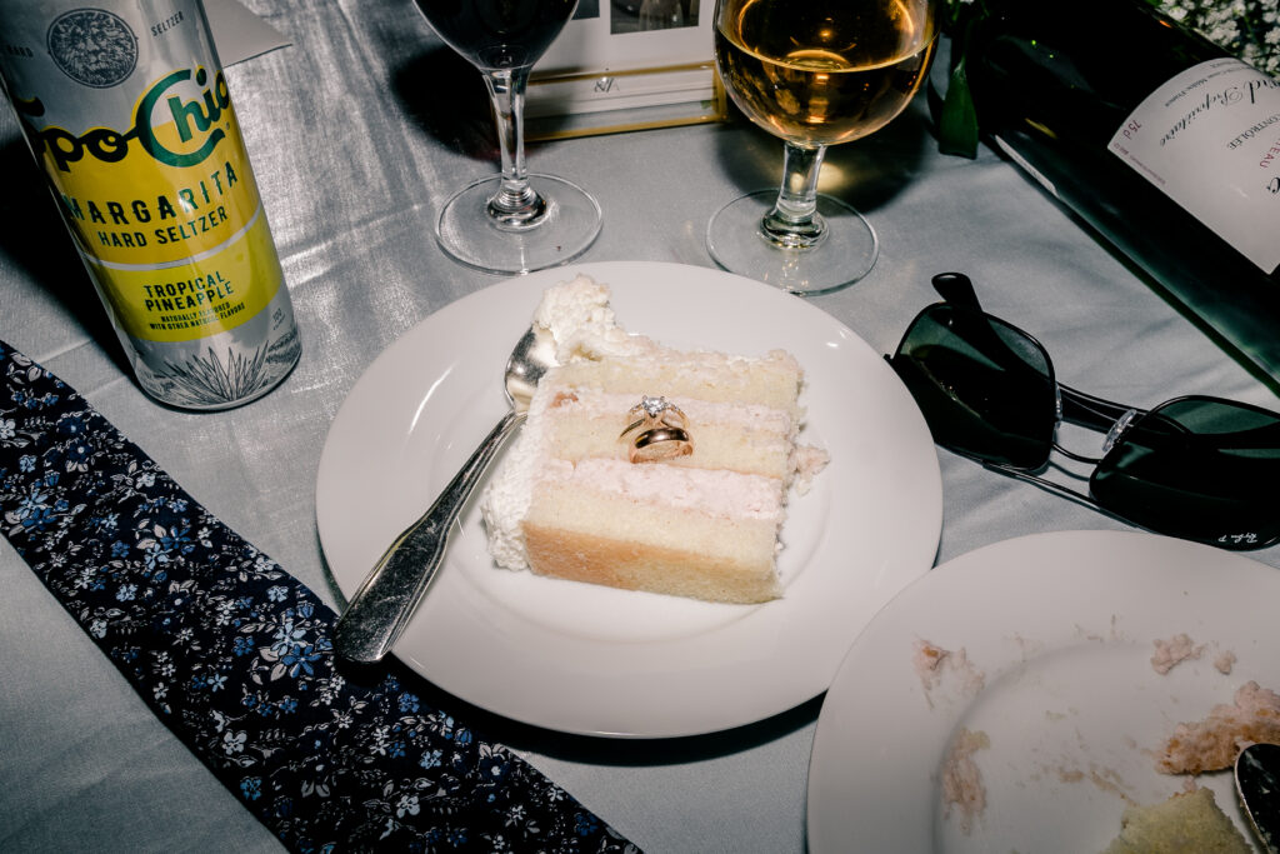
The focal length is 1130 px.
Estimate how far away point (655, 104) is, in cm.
51.8
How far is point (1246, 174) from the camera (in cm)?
38.8
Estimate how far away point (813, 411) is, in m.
0.371
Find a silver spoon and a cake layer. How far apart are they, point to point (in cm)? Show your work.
Silver spoon: pixel (435, 525), depth ≈ 32.8 cm
Cake layer: pixel (645, 567), depth ≈ 32.2 cm
Gap across the image ≈ 6.2 cm
Depth gap = 32.8 - 32.2 = 0.6 cm
Total distance = sqrt(gap across the image^2 + depth gap^2) = sqrt(6.2^2 + 0.6^2) = 6.2 cm
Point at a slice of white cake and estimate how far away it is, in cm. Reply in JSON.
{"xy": [648, 499], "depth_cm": 33.1}
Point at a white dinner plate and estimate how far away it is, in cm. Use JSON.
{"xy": [608, 627], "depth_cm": 31.9}
